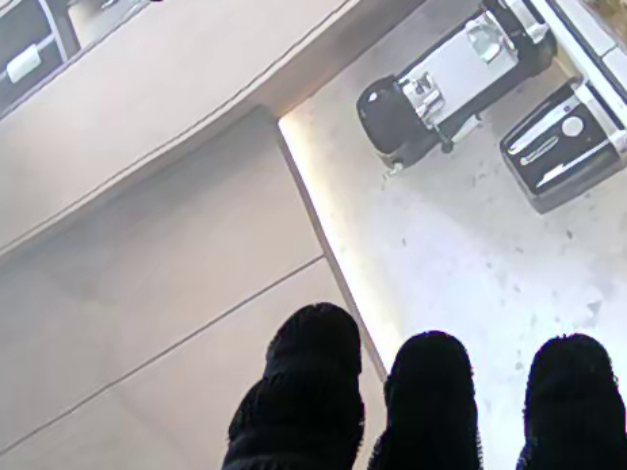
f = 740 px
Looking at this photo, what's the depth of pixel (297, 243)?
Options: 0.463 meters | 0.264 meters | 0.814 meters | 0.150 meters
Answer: 0.814 meters
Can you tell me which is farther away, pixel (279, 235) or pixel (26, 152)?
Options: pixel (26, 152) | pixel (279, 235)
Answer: pixel (26, 152)
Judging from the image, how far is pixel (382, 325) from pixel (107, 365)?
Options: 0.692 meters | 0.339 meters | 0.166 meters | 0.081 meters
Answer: 0.339 meters
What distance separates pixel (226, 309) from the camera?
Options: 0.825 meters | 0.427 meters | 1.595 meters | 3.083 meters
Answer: 0.825 meters
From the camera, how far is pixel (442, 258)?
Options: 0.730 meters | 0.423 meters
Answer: 0.730 meters
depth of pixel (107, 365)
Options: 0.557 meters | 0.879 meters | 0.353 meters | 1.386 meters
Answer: 0.879 meters
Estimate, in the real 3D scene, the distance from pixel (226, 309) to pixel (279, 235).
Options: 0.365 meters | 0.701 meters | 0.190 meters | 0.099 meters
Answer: 0.099 meters
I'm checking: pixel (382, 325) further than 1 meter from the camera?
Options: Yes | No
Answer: No
